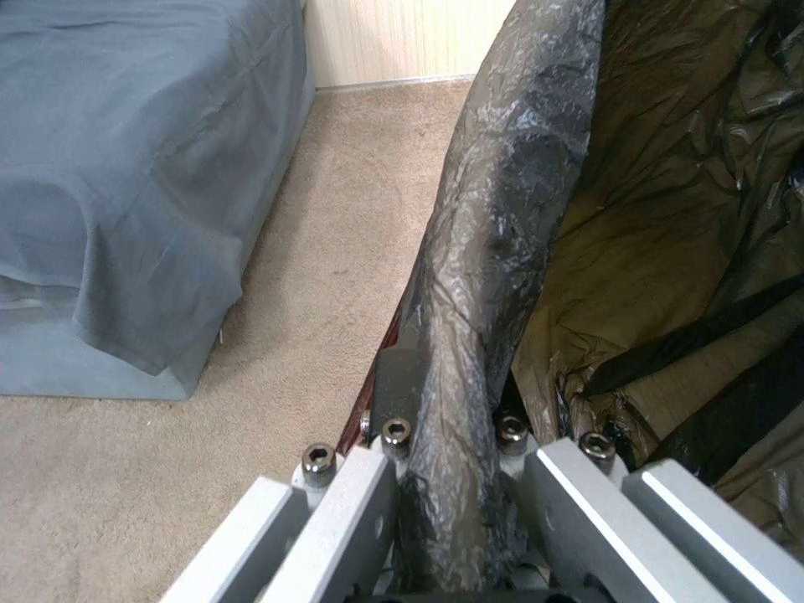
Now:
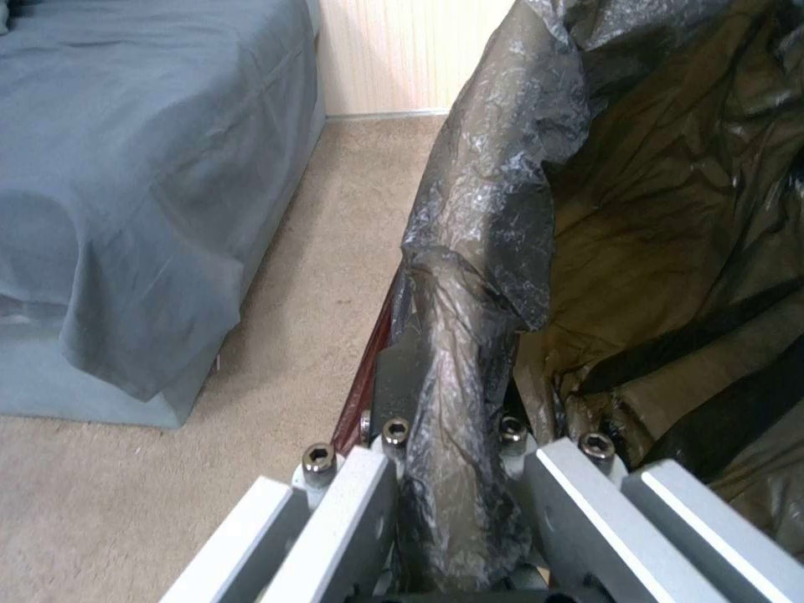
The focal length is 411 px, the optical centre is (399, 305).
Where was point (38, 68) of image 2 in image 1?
[28, 53]
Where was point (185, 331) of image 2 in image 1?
[190, 306]
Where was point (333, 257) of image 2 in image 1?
[328, 229]
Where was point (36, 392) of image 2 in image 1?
[48, 372]
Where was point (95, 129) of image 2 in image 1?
[93, 115]
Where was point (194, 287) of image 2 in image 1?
[197, 264]
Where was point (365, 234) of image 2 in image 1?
[359, 205]
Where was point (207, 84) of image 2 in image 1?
[199, 64]
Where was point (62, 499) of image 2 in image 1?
[80, 471]
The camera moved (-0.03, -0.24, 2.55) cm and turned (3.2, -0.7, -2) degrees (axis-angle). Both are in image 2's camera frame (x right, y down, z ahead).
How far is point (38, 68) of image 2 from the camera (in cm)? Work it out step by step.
Same point in image 1: (28, 53)
Lens distortion: small, but non-square pixels can throw off triangulation
Estimated depth: about 60.1 cm
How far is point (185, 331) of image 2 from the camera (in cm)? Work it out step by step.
Same point in image 1: (190, 306)
Lens distortion: small
Corrected for the turn = (190, 306) rotated by (-3.2, 0.7, 2) degrees = (196, 322)
Parallax in x = 196 - 185 = 11 px
Pixels from centre = 196 - 399 = -203 px
Depth = (focal length * move right - pixels from centre * move ahead) / parallax = (411 * (-0.03) - (-203) * 2.55) / 11 = (-12.33 - (-517.65)) / 11 = 505.32 / 11 = 45.9 cm
